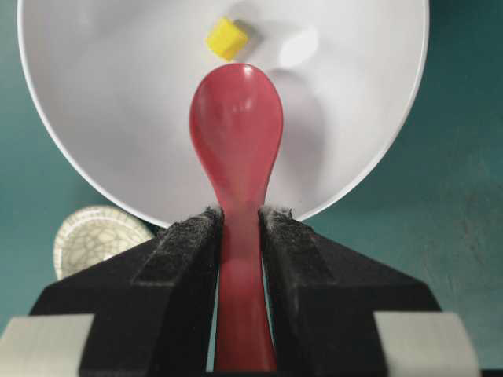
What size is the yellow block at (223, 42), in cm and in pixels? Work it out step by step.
Physical size ≈ 1.4 cm
Edge pixels: (215, 53), (237, 26)
Apparent size = √((237 − 215)² + (53 − 26)²) = 35 px
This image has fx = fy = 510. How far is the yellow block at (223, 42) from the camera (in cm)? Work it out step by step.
Distance = focal length × physical size / apparent size = 510 × 1.4 / 35 = 20.4 cm
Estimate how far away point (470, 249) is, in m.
0.247
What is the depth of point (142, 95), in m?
0.223
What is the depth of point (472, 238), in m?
0.246
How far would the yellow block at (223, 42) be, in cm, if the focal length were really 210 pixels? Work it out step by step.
Distance = focal length × physical size / apparent size = 210 × 1.4 / 35 = 8.4 cm
